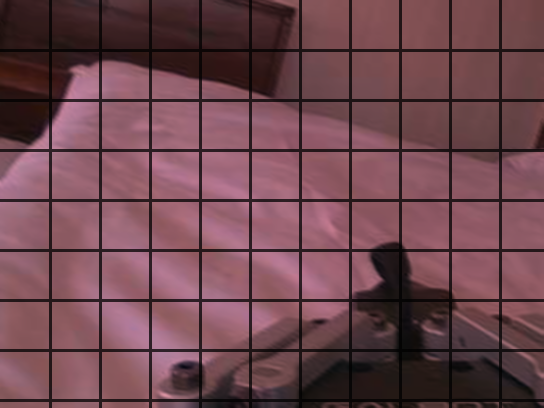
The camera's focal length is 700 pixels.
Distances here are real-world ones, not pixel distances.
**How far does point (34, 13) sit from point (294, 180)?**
2.35 meters

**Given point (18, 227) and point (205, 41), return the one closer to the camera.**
Point (18, 227)

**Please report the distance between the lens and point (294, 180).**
0.80 meters

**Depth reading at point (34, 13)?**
2.82 meters

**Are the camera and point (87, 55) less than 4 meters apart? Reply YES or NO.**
YES

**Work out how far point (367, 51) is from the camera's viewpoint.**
3.48 meters

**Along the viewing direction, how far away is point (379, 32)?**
3.46 meters

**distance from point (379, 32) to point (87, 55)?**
1.44 meters

